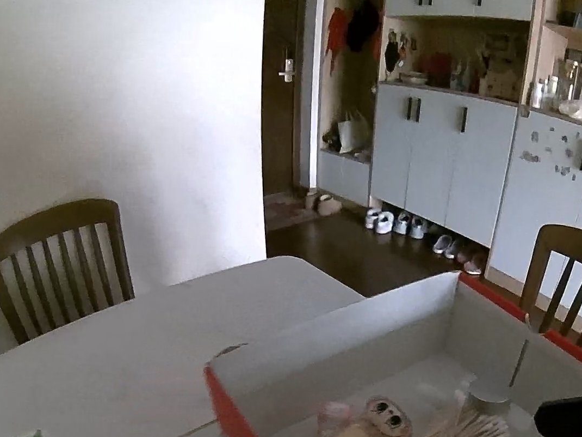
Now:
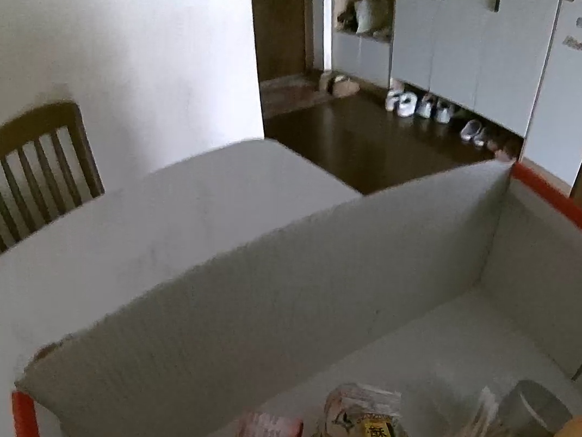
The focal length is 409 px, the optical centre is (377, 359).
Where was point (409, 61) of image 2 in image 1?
[387, 180]
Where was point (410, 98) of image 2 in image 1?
[388, 217]
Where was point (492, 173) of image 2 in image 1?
[447, 280]
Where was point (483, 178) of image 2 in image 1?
[441, 283]
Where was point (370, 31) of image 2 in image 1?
[352, 151]
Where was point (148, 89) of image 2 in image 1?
[173, 200]
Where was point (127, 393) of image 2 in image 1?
[259, 386]
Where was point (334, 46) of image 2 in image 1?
[319, 165]
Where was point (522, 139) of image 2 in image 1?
[488, 250]
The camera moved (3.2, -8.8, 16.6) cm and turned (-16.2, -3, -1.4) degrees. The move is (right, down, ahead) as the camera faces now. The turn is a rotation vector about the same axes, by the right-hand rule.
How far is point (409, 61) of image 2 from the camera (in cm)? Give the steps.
Same point in image 1: (387, 180)
Lens distortion: too large to triangulate
Depth ~ 185.3 cm
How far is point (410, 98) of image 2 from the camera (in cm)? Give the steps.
Same point in image 1: (388, 217)
Lens distortion: too large to triangulate
Depth ~ 202.2 cm
